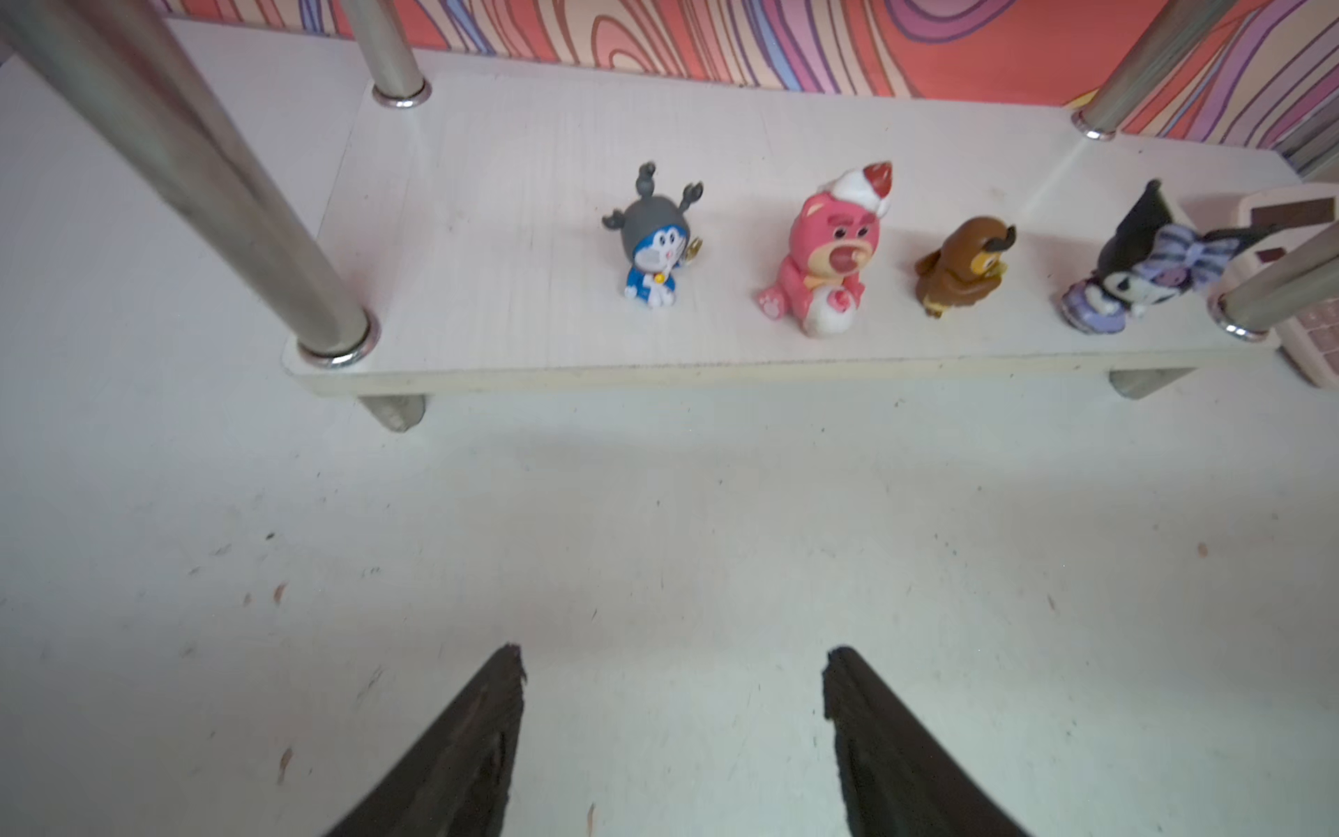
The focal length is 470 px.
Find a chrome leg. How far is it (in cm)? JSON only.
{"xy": [397, 411], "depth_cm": 23.4}
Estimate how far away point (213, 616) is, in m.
0.203
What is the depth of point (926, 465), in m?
0.275
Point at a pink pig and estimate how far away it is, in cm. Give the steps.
Pixel: (816, 291)
Edges: (793, 224), (870, 258)
Apparent span = √((870 − 793)² + (258 − 224)²) = 84 px
Actual span ≈ 3.3 cm
Distance from the camera = focal length × actual span / apparent span = 470 × 3.3 / 84 = 18.5 cm
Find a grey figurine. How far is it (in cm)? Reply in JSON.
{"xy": [653, 224], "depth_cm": 18.7}
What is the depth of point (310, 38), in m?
0.388
